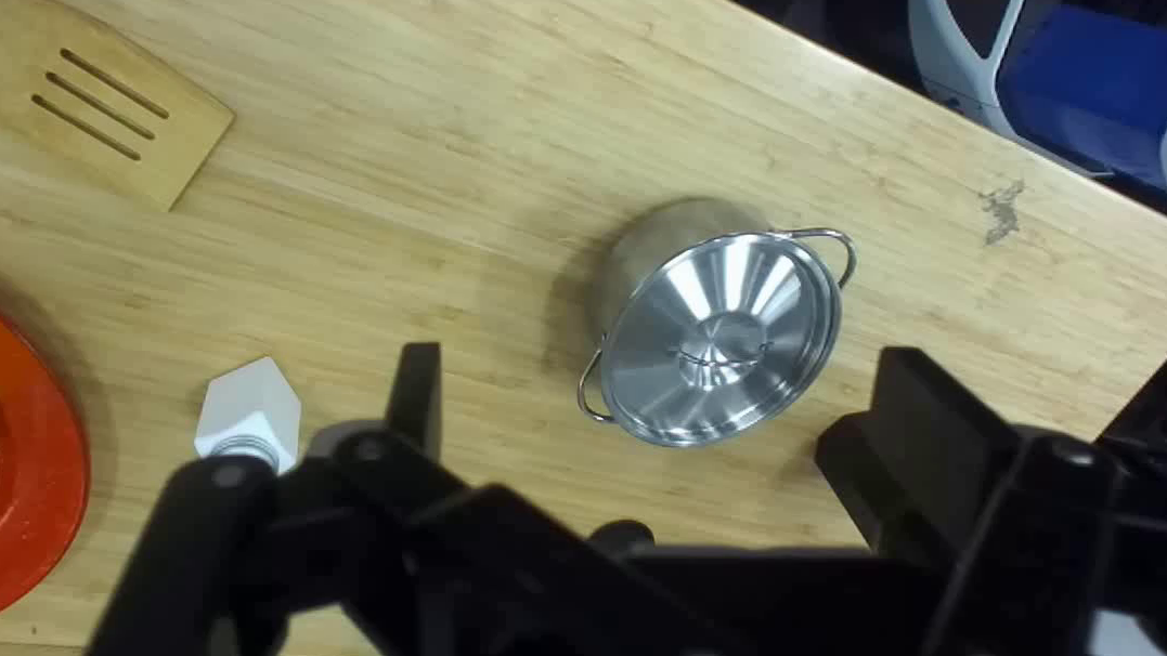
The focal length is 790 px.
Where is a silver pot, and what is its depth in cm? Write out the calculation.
Pixel: (714, 306)
Edges: (591, 297), (827, 358)
Size in pixels = sqrt((827 - 591)^2 + (358 - 297)^2) = 244 px
Physical size ≈ 12.2 cm
Distance = focal length * physical size / size in pixels = 790 * 12.2 / 244 = 39.5 cm
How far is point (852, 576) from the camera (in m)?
0.093
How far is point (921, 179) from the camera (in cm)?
43.4
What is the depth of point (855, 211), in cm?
43.6
